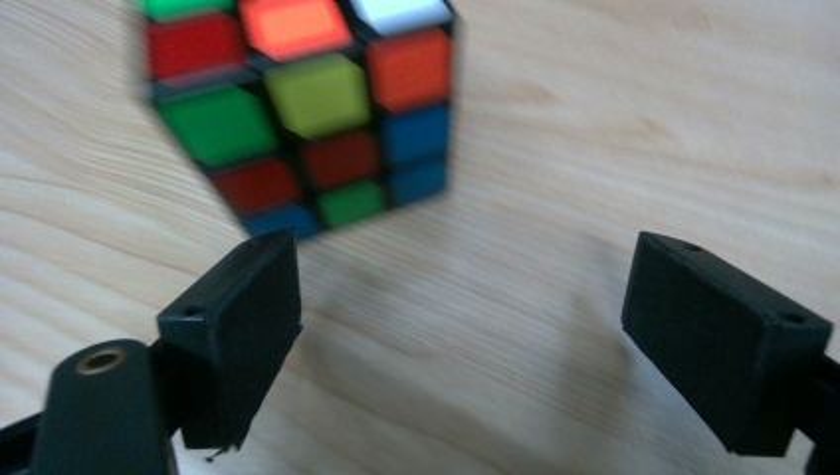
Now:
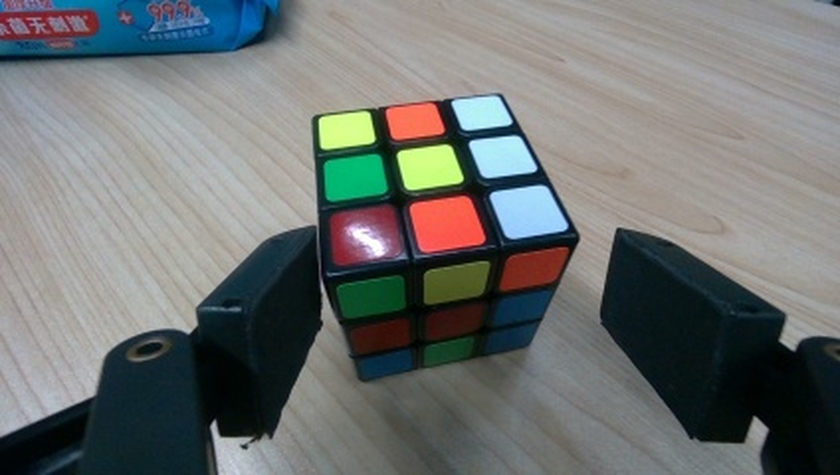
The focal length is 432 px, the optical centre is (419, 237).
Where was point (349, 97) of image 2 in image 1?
out of view
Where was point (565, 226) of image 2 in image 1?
moved
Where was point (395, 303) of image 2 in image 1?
on the gripper
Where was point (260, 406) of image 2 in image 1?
on the gripper
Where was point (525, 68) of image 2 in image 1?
out of view
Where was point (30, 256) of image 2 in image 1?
out of view
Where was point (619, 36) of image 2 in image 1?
out of view
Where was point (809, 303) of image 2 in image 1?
[492, 108]
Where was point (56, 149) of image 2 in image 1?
out of view
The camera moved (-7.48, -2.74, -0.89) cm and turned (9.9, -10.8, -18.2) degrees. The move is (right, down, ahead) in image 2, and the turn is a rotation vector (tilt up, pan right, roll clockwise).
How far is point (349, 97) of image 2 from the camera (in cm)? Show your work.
Match in image 1: out of view, so can't triangulate
Estimated depth ≈ 22.2 cm
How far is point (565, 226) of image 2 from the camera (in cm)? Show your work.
Match in image 1: it moved, so can't triangulate
Estimated depth ≈ 7.8 cm
